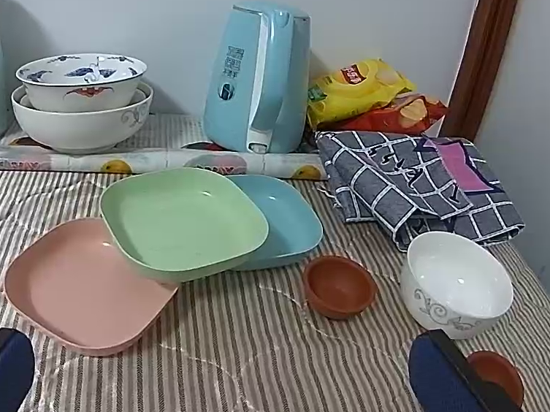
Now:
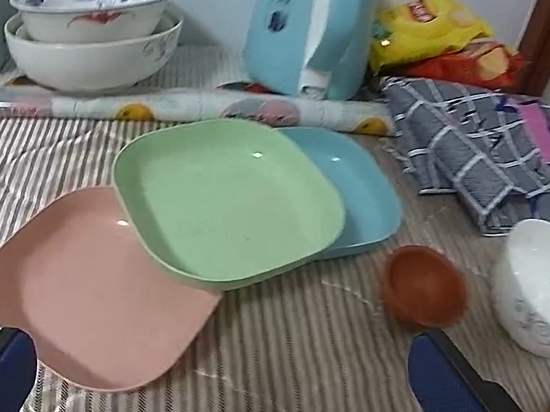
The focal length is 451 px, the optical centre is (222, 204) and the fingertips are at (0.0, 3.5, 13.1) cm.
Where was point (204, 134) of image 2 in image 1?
[167, 179]
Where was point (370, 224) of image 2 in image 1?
[296, 242]
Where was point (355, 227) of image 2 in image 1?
[285, 246]
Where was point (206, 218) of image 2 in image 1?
[168, 236]
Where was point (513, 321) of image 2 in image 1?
[415, 307]
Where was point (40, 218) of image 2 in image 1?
[44, 240]
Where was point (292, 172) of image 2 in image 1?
[233, 205]
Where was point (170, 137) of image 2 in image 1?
[142, 181]
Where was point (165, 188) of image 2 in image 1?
[137, 217]
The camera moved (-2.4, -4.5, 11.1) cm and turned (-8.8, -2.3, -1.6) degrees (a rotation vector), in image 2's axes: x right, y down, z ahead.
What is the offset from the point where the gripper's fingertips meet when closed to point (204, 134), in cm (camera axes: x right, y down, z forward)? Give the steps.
Match in image 1: (167, 179)
Lens distortion: small
Without the rotation = (167, 179) rotated by (8.8, 2.3, 1.6) degrees = (186, 107)
Parallax in y = 107 − 134 = -27 px
Pixels from centre = 107 − 204 = -97 px
Depth = (focal length × move down − pixels from centre × move ahead) ÷ parallax = (451 × (-4.5) − (-97) × 11.1) ÷ (-27) = (-2029.5 − (-1076.7)) ÷ (-27) = -952.8 ÷ (-27) = 35.3 cm
Right of the camera = (x − centre x) × depth ÷ focal length = (204 − 222) × 35.3 ÷ 451 = -1.4 cm
Down from the camera = (y − centre y) × depth ÷ focal length = (134 − 204) × 35.3 ÷ 451 = -5.5 cm
From the fingertips = (right, down, depth) − fingertips = (-1.4, -5.5, 35.3) − (0.0, 3.5, 13.1) = (-1.4, -9.0, 22.2) cm
Is that point where the fingertips would close? no
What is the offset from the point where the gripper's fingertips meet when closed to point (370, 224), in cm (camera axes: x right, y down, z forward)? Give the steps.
Match in image 1: (296, 242)
Lens distortion: too large to triangulate
Depth ≈ 35.9 cm
Right of the camera ≈ 12.2 cm
Down from the camera ≈ 1.6 cm
From the fingertips = (right, down, depth) − fingertips = (12.2, 1.6, 35.9) − (0.0, 3.5, 13.1) = (12.2, -1.9, 22.8) cm
Is that point where the fingertips would close? no
